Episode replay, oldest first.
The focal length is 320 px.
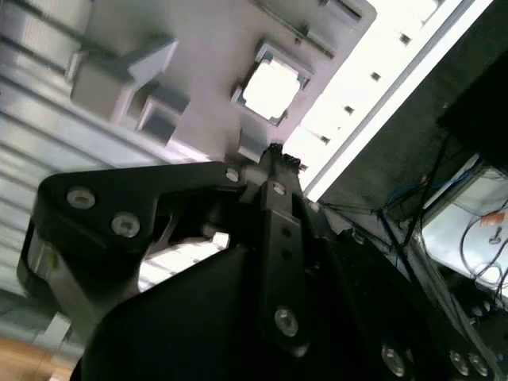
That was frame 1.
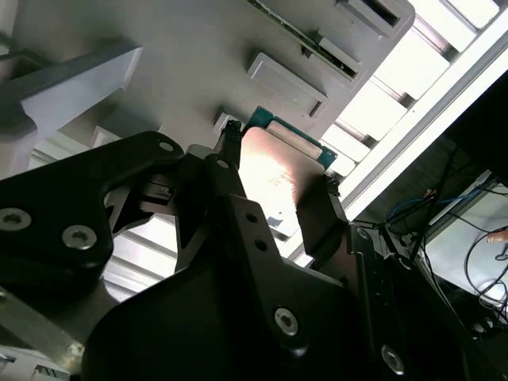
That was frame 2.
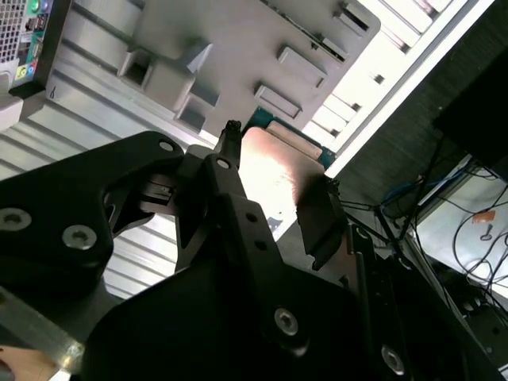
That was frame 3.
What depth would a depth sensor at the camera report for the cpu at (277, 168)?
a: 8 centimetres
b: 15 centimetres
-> b
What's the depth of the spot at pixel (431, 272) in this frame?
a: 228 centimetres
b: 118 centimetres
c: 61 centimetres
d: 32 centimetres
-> b
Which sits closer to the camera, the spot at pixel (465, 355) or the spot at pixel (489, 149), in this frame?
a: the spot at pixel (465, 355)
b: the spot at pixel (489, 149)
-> a
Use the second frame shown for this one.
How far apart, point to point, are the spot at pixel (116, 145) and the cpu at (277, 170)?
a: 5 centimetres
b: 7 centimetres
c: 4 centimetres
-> b
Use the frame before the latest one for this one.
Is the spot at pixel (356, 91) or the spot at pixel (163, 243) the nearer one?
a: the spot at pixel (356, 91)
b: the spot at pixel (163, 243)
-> a
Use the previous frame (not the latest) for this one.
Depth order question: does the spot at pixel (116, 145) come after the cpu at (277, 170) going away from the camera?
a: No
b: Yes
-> a
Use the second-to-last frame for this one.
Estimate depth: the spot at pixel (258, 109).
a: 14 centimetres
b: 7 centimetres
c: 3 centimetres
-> a
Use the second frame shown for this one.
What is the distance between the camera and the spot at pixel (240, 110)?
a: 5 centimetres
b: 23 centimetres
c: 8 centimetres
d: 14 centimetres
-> b
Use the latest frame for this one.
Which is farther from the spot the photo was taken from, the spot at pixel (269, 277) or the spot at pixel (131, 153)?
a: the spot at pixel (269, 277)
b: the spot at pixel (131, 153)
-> b
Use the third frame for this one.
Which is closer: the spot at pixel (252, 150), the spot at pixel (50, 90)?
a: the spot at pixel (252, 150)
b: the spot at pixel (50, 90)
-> a
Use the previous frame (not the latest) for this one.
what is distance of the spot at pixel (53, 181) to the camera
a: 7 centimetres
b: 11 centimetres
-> a
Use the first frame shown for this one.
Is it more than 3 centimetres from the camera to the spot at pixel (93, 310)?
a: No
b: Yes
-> b
